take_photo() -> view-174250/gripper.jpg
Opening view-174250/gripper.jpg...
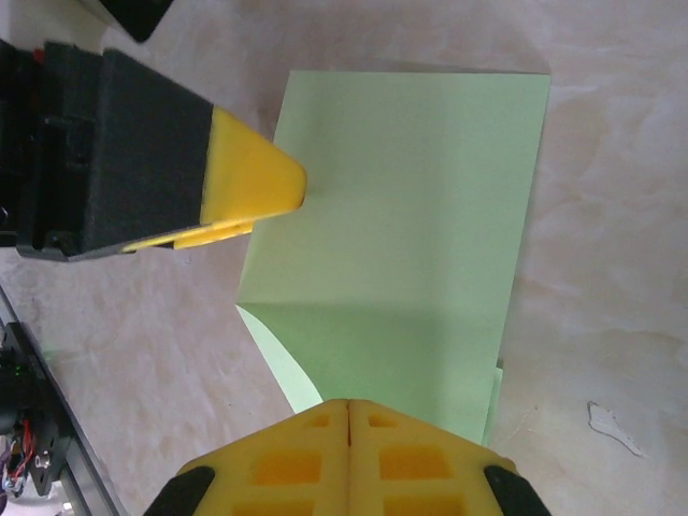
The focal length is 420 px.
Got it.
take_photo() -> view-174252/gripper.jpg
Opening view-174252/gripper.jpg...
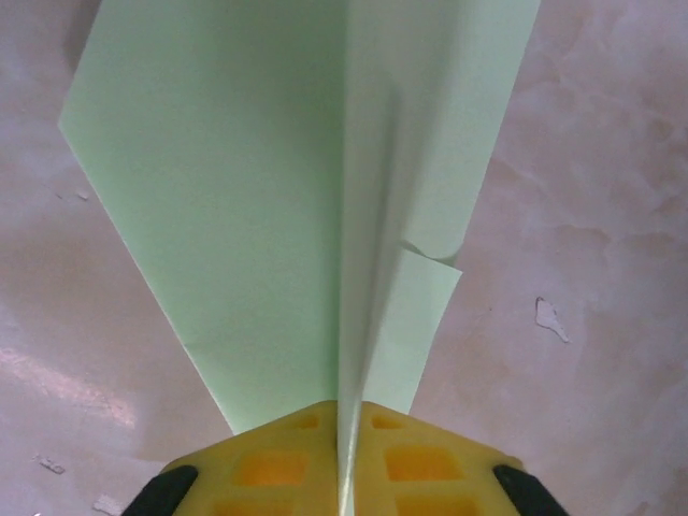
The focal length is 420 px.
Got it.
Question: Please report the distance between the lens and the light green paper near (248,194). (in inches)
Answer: 4.0

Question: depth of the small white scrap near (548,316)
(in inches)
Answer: 4.8

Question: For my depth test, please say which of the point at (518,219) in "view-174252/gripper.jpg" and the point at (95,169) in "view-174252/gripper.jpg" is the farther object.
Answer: point at (518,219) in "view-174252/gripper.jpg"

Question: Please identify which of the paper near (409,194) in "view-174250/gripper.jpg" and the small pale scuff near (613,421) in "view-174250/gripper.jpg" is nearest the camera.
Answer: small pale scuff

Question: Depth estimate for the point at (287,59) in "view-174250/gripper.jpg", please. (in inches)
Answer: 8.8

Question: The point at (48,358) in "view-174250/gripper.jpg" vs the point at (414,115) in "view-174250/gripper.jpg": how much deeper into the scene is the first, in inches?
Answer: 9.2

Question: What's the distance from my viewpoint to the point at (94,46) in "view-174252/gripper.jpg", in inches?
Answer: 3.6

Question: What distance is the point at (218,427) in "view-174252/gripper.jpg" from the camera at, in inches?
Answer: 4.1

